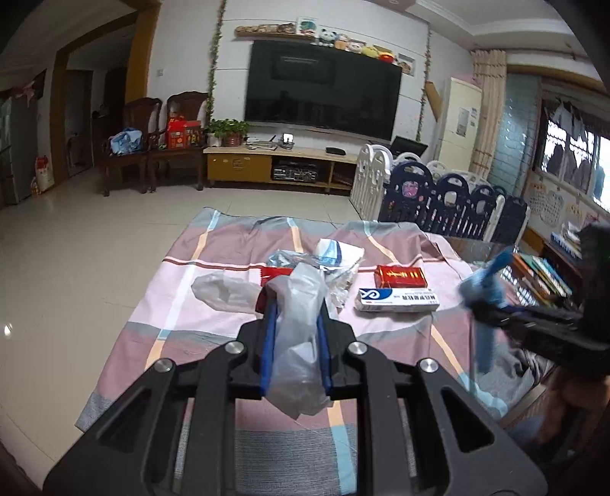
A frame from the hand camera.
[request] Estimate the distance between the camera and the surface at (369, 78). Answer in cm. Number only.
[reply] 202
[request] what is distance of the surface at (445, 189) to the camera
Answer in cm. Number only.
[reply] 142
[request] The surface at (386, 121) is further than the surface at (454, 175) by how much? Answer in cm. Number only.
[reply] 93
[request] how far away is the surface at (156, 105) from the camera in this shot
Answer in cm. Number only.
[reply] 201
